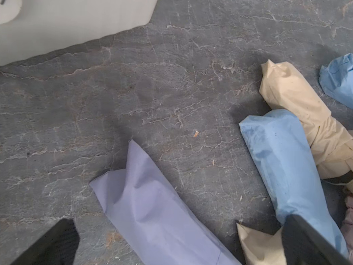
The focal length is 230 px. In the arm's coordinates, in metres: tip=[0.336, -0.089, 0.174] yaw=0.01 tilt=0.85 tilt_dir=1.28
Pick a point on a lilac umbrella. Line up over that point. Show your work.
Lilac umbrella: pixel (166, 233)
Going straight down, the gripper lands at: (136, 210)
Error right in the picture ~ 0.026 m
Error up in the picture ~ -0.017 m
Picture right, in the arm's axes = (cos(yaw), sin(yaw)) = (cos(0.01), sin(0.01)) = (1.000, 0.010)
Picture up, in the arm's axes = (-sin(yaw), cos(yaw)) = (-0.010, 1.000)
Move = error right * picture right + error up * picture up = 0.026 * (1.000, 0.010) + (-0.017) * (-0.010, 1.000) = (0.026, -0.017) m
Target = tip + move = (0.336, -0.089) + (0.026, -0.017) = (0.362, -0.106) m
Distance to move = sqrt(0.026**2 + (-0.017)**2) = 0.031 m
Already lined up (within 0.02 m)? 0.031 >= 0.02, so no
